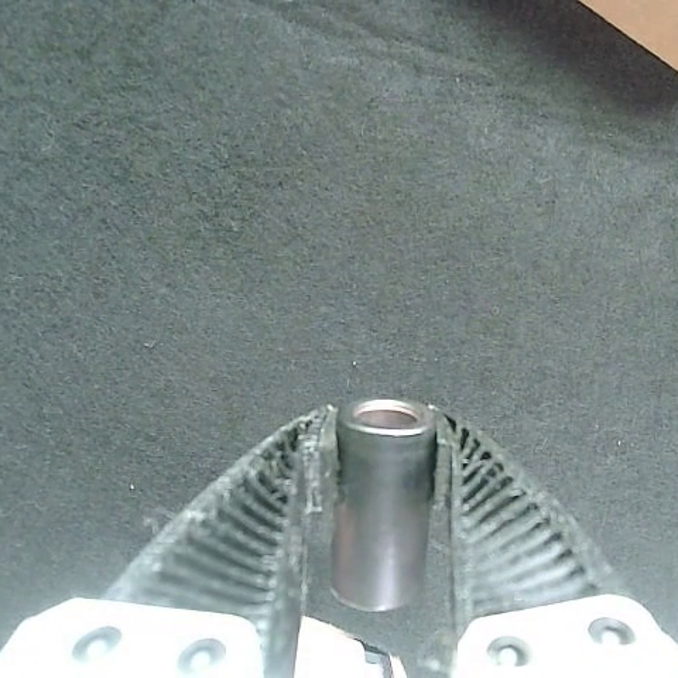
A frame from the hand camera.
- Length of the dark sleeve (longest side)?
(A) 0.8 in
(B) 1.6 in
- B
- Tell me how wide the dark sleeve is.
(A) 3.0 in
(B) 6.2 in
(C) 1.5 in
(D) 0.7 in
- D
